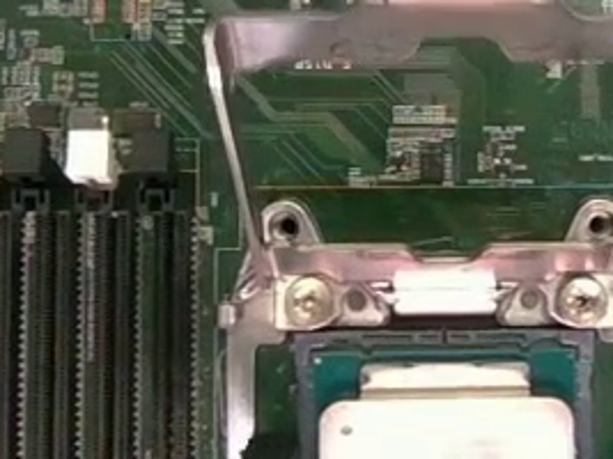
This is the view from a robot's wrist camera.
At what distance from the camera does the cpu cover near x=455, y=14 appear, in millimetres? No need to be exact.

156 mm

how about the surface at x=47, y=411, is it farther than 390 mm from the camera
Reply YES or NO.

NO

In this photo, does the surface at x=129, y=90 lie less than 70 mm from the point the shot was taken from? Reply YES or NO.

NO

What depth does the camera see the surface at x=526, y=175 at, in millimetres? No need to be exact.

158 mm

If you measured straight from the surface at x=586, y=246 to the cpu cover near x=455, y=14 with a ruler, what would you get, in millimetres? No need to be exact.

47 mm

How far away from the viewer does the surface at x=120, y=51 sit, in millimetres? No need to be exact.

165 mm

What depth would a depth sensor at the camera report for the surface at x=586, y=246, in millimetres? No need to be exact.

156 mm

